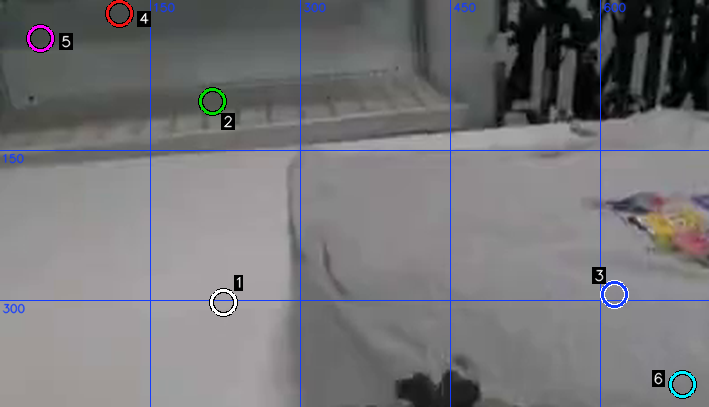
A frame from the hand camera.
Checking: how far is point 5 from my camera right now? 1.29 metres
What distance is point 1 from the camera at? 0.41 metres
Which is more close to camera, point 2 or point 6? Point 6
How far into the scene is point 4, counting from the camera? 1.31 metres
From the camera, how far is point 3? 0.37 metres
